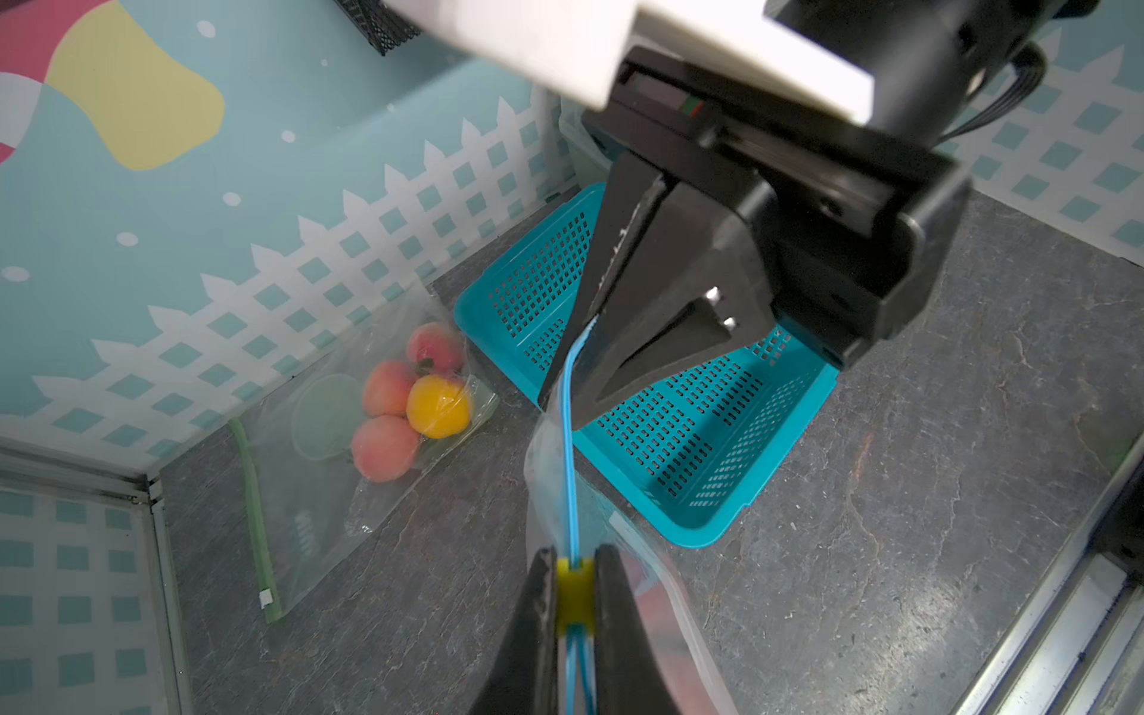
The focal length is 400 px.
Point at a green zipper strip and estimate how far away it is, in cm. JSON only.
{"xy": [264, 569], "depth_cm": 44.4}
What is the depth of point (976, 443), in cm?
41.5
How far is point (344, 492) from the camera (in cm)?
47.6
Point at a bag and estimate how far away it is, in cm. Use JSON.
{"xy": [331, 463], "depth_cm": 49.6}
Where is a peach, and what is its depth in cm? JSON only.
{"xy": [387, 443], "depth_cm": 44.4}
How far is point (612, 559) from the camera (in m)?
0.087
